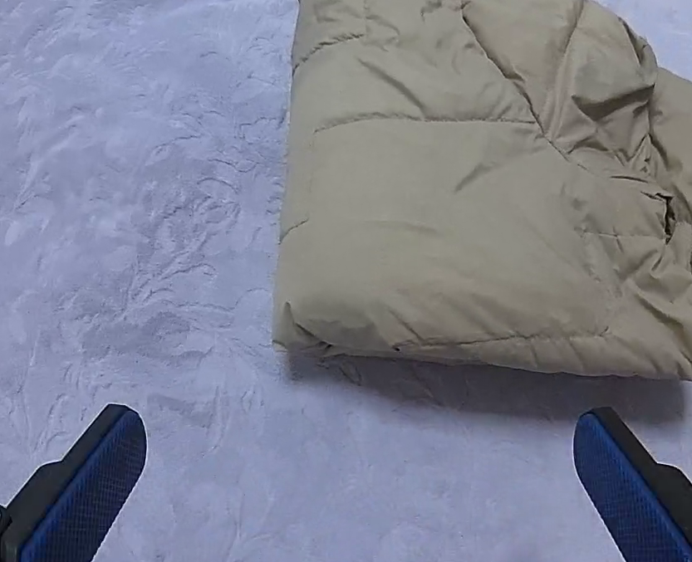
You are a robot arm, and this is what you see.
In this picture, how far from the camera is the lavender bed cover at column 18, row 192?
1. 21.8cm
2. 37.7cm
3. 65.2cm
2
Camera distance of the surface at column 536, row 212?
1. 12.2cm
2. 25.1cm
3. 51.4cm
2
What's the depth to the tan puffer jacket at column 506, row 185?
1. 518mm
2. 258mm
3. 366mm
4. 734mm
2
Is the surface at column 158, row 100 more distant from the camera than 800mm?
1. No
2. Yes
1
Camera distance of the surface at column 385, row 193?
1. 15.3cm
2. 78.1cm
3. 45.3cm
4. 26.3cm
4
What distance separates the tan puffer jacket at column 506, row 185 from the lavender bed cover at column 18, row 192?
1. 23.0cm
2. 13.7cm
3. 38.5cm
3
